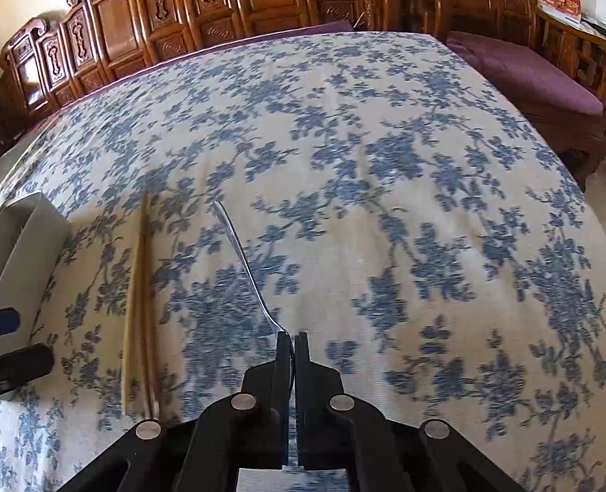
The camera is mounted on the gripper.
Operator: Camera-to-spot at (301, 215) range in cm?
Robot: 21.6 cm
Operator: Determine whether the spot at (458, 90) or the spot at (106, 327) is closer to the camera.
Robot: The spot at (106, 327)
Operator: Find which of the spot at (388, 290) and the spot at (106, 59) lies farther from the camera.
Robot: The spot at (106, 59)
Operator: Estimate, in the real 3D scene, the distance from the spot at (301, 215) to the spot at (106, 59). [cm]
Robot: 151.3 cm
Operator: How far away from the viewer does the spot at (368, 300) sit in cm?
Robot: 17.0 cm
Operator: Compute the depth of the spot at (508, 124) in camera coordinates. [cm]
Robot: 26.6 cm
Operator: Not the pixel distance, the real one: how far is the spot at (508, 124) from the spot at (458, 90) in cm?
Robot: 8.7 cm
